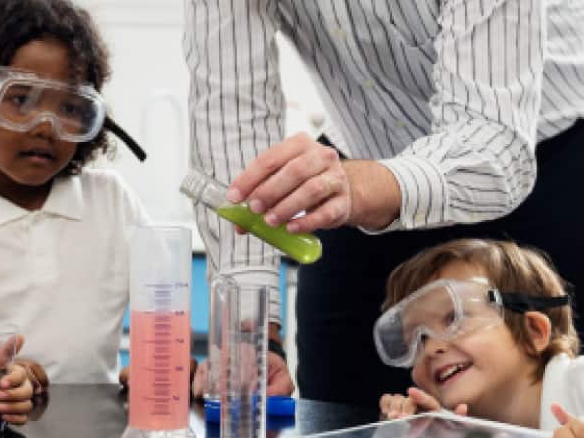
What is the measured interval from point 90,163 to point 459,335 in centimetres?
82

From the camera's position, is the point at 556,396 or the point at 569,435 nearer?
the point at 569,435

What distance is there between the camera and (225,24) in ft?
6.68

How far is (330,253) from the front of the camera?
2220 millimetres

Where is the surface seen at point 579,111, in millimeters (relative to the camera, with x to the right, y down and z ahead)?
(426, -159, 2073)

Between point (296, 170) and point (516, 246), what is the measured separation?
24.8 inches

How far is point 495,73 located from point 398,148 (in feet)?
1.37

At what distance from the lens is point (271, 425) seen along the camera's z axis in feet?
5.06

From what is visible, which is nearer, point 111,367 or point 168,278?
point 168,278

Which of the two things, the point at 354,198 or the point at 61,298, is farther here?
the point at 61,298

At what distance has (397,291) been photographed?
1.91m

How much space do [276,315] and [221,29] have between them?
17.4 inches

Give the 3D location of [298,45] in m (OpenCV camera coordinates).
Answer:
(0.01, -0.27, 2.20)

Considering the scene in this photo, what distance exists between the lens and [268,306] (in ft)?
5.08

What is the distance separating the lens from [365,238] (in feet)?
7.11

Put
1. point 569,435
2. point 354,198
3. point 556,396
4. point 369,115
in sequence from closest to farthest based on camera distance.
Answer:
point 569,435 < point 354,198 < point 556,396 < point 369,115

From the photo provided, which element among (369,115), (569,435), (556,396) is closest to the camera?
(569,435)

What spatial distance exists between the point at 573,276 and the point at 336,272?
37 centimetres

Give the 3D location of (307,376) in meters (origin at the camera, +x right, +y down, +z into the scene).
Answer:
(0.02, 0.26, 2.27)

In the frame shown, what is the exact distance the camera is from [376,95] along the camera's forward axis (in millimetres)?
2125

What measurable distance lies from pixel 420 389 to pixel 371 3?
0.55 meters

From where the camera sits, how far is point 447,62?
181 cm

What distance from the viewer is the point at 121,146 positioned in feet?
14.3
